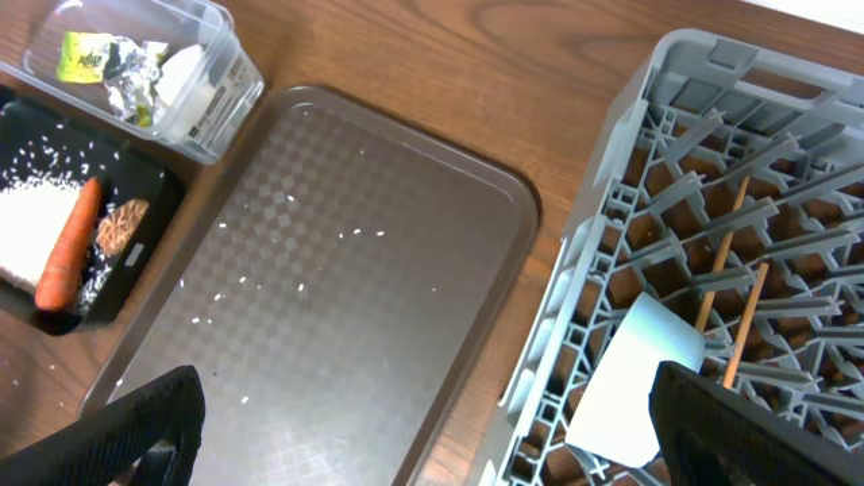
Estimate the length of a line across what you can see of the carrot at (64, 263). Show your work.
Actual size ≈ 13.2 cm
Edge pixels: (50, 311), (89, 180)
Size in pixels = sqrt((89 - 50)^2 + (311 - 180)^2) = 137 px
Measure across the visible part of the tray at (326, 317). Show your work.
Actual size ≈ 28.3 cm
Edge pixels: (200, 246), (458, 386)
Size in pixels = sqrt((458 - 200)^2 + (386 - 246)^2) = 294 px
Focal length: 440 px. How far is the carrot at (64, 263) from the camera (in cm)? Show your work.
Distance = focal length * actual size / size in pixels = 440 * 13.2 / 137 = 42.4 cm
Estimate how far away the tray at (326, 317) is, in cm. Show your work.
Distance = focal length * actual size / size in pixels = 440 * 28.3 / 294 = 42.4 cm
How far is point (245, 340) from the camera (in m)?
0.409
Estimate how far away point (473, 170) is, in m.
0.422
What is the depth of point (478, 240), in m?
0.409
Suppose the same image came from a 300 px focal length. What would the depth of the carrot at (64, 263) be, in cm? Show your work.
Distance = focal length * actual size / size in pixels = 300 * 13.2 / 137 = 28.9 cm
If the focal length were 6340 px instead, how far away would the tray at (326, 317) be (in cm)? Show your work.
Distance = focal length * actual size / size in pixels = 6340 * 28.3 / 294 = 610.3 cm
